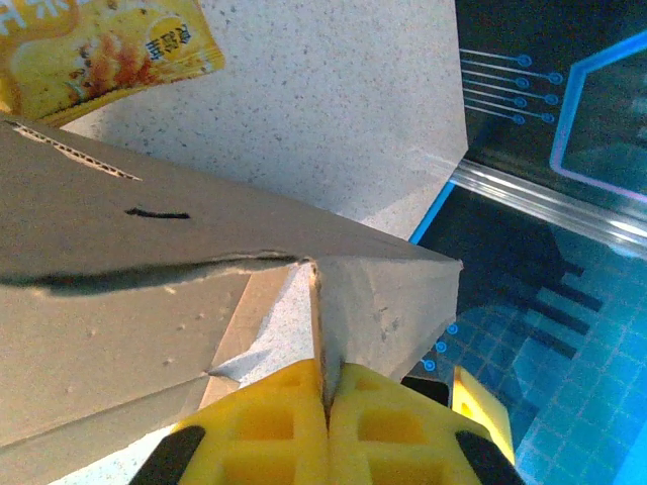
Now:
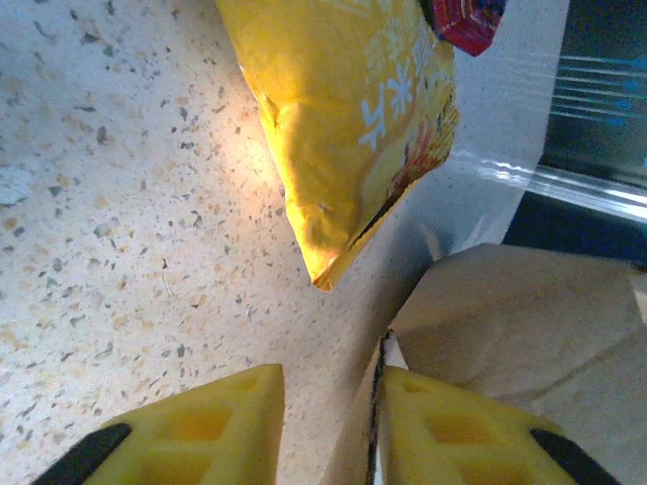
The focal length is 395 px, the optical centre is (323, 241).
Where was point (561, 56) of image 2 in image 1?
[459, 46]
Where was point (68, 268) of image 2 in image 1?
out of view
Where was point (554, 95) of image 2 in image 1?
[462, 87]
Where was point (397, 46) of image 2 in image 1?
out of view
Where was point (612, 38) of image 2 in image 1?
[493, 34]
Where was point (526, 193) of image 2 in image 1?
[455, 186]
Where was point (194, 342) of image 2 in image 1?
out of view
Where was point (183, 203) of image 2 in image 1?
out of view
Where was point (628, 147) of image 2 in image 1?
[533, 145]
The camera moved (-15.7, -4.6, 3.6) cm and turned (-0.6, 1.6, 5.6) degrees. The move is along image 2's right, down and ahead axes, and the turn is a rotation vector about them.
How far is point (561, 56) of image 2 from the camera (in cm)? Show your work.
In image 1: (459, 46)
Lens distortion: small
Corrected for the turn = (459, 46) rotated by (0.6, -1.6, -5.6) degrees = (428, 31)
Shift in x = 428 − 561 = -133 px
Pixels from centre = 428 − 323 = 105 px
Depth = (focal length × move right − pixels from centre × move ahead) ÷ shift = (395 × (-15.7) − 105 × 3.6) ÷ (-133) = (-6201.5 − 378) ÷ (-133) = -6579.5 ÷ (-133) = 49.5 cm
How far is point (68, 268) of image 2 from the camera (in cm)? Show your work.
In image 1: out of view, so can't triangulate
Depth by eye ≈ 8.9 cm
